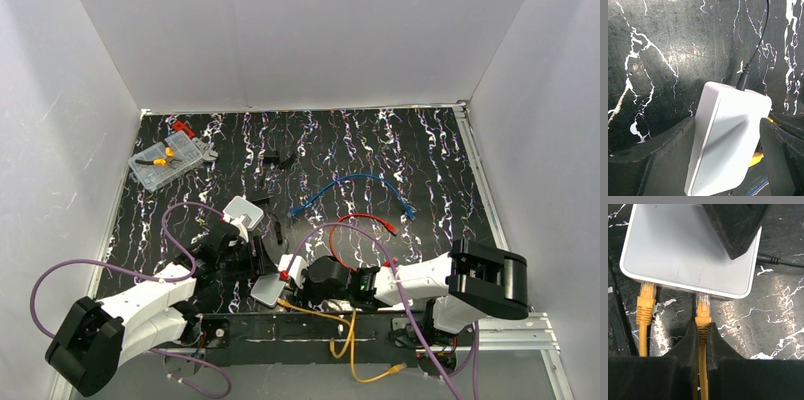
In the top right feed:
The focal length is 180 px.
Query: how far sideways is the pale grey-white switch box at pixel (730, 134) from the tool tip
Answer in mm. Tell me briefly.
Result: Around 4 mm to the right.
